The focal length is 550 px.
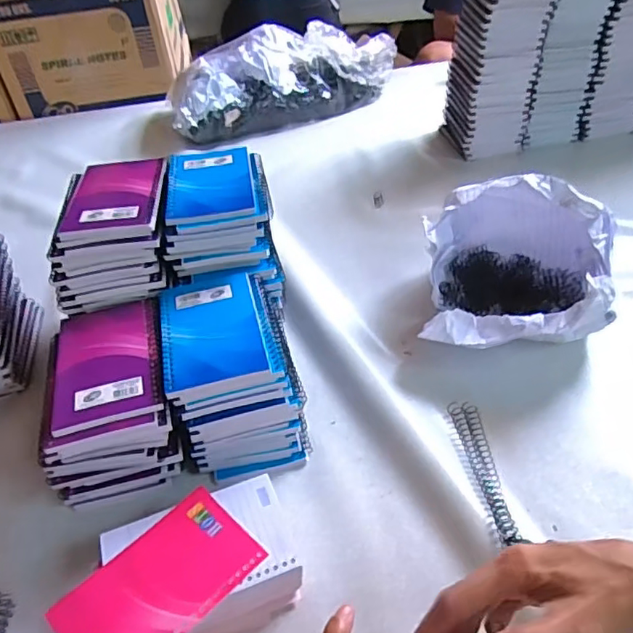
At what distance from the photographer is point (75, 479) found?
45.2 cm

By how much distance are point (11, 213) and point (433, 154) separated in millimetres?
686

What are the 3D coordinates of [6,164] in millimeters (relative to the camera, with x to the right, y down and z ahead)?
(-561, -276, 1001)

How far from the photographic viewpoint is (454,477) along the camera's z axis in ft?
1.507

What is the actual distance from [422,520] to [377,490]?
45mm

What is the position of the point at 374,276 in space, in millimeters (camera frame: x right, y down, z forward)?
(72, -49, 680)

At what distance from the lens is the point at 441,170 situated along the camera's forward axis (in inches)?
34.27

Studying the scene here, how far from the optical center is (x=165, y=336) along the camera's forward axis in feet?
1.515

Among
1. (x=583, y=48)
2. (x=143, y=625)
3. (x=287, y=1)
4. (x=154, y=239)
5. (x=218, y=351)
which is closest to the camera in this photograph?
(x=143, y=625)

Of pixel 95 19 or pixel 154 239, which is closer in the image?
pixel 154 239

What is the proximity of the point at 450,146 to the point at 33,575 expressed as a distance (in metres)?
0.831

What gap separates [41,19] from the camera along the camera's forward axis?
3.551 feet

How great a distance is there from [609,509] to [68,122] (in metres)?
1.202

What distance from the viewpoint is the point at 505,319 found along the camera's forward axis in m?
0.520

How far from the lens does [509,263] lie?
2.133 feet

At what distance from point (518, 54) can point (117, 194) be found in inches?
24.21

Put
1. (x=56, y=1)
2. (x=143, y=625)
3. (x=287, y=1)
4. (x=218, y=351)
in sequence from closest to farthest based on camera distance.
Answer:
(x=143, y=625) < (x=218, y=351) < (x=56, y=1) < (x=287, y=1)

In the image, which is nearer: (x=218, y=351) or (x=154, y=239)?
(x=218, y=351)

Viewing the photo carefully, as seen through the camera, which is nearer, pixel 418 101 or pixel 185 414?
pixel 185 414

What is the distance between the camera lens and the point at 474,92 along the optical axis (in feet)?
2.722

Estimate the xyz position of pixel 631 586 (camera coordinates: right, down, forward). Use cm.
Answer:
(15.8, 13.5, 27.6)

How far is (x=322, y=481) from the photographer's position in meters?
0.476

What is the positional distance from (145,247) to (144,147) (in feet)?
2.028
